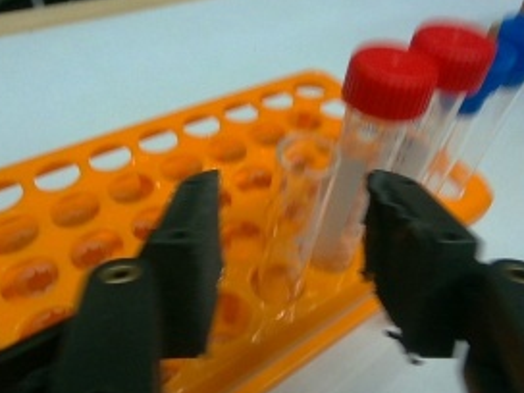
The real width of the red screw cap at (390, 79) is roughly 19 mm.
